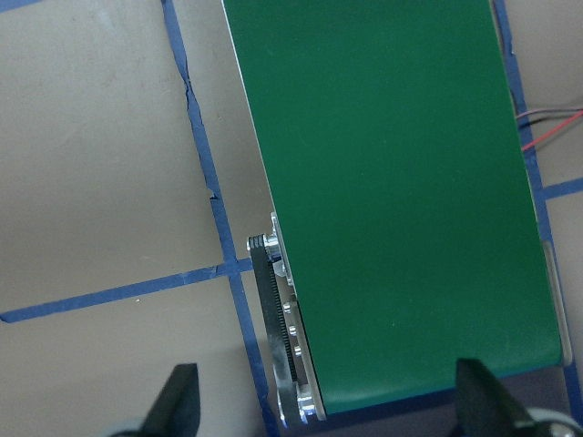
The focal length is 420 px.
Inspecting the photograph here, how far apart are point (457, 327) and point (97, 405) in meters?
0.289

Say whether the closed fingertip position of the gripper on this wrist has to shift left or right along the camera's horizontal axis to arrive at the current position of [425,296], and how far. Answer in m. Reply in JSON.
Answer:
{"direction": "right", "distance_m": 0.068}

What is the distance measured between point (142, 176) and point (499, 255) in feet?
0.850

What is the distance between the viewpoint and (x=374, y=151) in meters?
0.252

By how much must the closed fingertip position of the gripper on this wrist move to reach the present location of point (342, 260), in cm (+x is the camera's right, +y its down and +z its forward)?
(1.8, -3.2, 9.7)

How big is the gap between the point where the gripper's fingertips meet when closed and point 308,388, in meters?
0.121

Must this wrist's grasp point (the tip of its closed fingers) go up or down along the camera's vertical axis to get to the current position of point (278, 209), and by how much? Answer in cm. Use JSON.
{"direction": "up", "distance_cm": 6.3}

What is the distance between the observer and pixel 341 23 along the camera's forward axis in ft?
0.811

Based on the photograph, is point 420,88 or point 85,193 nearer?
point 420,88

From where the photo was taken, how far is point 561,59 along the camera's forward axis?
0.313 meters

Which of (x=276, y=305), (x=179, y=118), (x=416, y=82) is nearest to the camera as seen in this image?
(x=416, y=82)

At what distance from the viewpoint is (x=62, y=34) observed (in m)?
0.324

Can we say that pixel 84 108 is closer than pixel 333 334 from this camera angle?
No

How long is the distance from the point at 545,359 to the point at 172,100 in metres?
0.310

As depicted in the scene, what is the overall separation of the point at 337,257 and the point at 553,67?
0.222 metres

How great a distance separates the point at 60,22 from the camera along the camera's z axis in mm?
324

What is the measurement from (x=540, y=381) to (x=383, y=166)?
227mm

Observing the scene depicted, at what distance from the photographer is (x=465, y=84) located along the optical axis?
24.6 cm

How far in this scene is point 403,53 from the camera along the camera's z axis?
24.7 cm

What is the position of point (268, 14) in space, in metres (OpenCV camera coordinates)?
(-0.015, -0.120, 0.249)

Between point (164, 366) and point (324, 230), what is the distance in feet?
0.614

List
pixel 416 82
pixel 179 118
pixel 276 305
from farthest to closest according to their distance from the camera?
pixel 179 118 → pixel 276 305 → pixel 416 82

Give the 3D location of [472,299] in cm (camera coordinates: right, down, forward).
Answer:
(10.8, 4.9, 25.5)

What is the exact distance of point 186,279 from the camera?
33.6 centimetres

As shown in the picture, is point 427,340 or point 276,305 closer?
point 427,340

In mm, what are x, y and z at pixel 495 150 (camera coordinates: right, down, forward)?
(118, -40, 248)

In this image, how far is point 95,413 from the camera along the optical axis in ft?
1.139
